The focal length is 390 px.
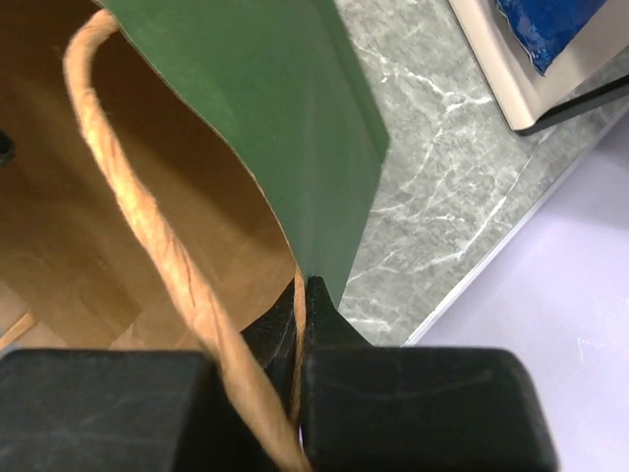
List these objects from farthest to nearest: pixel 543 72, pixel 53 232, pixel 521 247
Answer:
pixel 521 247 → pixel 543 72 → pixel 53 232

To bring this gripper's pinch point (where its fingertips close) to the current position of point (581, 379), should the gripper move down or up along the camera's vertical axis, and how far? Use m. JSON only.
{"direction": "down", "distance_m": 0.128}

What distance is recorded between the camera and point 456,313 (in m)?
0.53

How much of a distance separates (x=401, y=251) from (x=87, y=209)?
351mm

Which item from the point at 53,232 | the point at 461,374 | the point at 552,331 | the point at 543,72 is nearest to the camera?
the point at 461,374

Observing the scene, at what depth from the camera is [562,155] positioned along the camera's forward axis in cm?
50.5

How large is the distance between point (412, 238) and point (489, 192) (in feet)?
0.39

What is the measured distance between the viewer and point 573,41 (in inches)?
17.15

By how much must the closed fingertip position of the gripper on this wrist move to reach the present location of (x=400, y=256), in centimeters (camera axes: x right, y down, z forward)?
(10.2, 0.9, 32.6)

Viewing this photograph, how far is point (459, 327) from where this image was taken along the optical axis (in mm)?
526

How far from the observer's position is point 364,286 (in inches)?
18.60

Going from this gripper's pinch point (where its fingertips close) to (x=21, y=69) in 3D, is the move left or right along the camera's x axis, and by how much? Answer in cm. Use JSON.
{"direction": "left", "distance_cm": 15.0}

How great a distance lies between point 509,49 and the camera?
0.42 metres

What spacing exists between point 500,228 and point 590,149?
0.568 feet

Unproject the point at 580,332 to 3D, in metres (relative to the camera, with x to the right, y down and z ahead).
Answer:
(0.279, 0.107, 0.412)

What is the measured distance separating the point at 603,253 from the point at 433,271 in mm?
195

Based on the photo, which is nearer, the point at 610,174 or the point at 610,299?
the point at 610,299

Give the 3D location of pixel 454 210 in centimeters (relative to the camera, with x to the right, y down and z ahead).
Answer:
(16.5, -2.8, 48.0)

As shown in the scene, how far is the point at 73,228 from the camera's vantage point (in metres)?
0.20

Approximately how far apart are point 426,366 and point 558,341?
478mm

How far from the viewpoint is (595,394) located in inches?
14.46

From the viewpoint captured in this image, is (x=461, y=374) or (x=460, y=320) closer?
(x=461, y=374)

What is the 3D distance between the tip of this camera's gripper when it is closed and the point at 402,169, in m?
0.33

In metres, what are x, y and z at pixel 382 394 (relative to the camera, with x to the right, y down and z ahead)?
(0.005, 0.013, 0.031)

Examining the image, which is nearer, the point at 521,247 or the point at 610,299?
the point at 610,299

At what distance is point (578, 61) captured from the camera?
1.460ft

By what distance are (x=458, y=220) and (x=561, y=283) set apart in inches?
5.60
